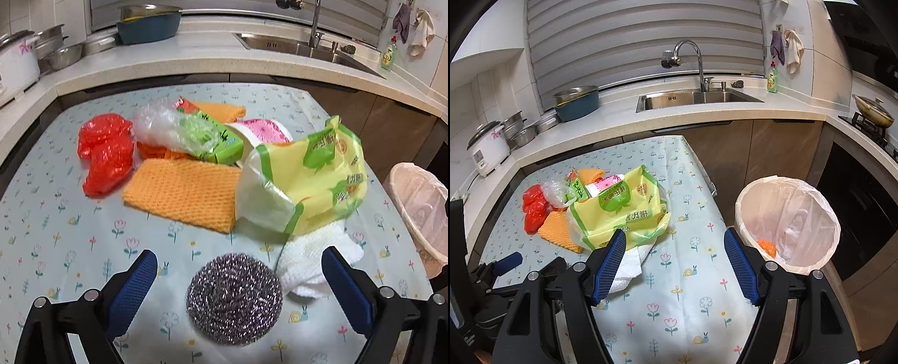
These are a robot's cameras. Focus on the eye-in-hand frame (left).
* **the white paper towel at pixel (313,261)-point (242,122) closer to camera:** The white paper towel at pixel (313,261)
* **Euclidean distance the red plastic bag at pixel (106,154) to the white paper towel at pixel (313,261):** 249 mm
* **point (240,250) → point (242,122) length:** 164 mm
